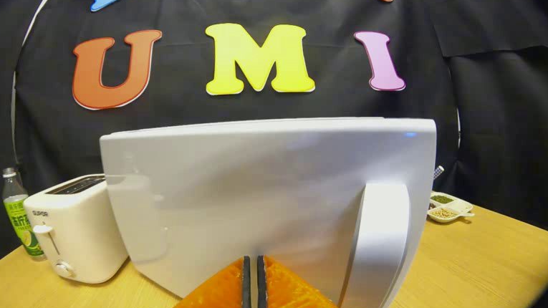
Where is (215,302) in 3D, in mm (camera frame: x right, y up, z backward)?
(-26, -79, -84)

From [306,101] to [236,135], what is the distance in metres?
0.574

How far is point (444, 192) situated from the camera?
2.524 ft

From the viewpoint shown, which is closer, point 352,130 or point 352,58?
point 352,130

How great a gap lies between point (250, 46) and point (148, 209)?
62.0 centimetres

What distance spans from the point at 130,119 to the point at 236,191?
1.827ft

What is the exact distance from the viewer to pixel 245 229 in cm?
14.4

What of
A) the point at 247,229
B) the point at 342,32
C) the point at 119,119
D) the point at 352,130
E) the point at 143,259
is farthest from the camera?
the point at 342,32

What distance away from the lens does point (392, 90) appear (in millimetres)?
711

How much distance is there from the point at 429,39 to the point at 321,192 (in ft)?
3.631

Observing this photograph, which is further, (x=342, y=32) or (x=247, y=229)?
(x=342, y=32)

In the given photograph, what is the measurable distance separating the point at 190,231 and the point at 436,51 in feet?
3.812

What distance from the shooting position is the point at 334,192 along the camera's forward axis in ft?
0.406

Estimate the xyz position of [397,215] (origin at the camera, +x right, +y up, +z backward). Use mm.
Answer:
(64, -35, -101)

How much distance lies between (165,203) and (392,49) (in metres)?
0.914

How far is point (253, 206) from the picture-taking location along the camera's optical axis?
13.9 cm

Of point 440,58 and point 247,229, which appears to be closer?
point 247,229

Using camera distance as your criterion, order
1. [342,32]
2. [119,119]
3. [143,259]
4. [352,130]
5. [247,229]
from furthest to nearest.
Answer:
1. [342,32]
2. [119,119]
3. [143,259]
4. [247,229]
5. [352,130]

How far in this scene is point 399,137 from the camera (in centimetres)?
10.9

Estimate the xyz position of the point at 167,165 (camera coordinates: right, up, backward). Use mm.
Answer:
(-79, -10, -158)

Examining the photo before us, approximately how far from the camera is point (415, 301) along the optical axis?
188 millimetres

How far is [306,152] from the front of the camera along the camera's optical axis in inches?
4.90

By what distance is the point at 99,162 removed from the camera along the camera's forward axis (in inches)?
19.99
